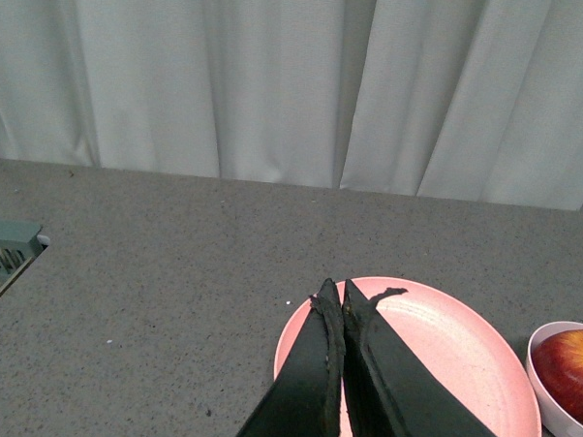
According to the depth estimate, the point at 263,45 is 52.6 centimetres from the camera.
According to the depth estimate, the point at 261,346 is 39.1 centimetres from the camera.
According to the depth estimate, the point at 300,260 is 49.9 centimetres from the camera.
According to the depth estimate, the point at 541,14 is 45.9 centimetres from the camera.
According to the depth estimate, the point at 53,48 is 56.8 centimetres from the camera.
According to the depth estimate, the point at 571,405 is 30.7 centimetres from the camera.
